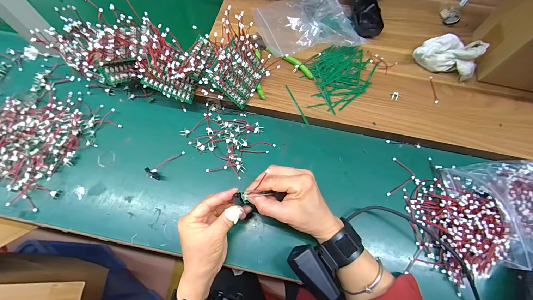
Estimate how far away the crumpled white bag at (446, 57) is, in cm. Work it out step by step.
Opposite edges: (413, 50), (474, 70)
Actual span ≈ 11.5 cm
Span in pixels = √((474 - 413)² + (70 - 50)²) = 64 px
Focal length ≈ 240 px
Depth = focal length × actual span / span in pixels = 240 × 11.5 / 64 = 43.1 cm
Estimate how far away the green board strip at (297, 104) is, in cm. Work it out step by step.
Opposite edges: (285, 85), (307, 124)
Actual span ≈ 8.0 cm
Span in pixels = √((307 - 285)² + (124 - 85)²) = 45 px
Depth = focal length × actual span / span in pixels = 240 × 8.0 / 45 = 42.7 cm
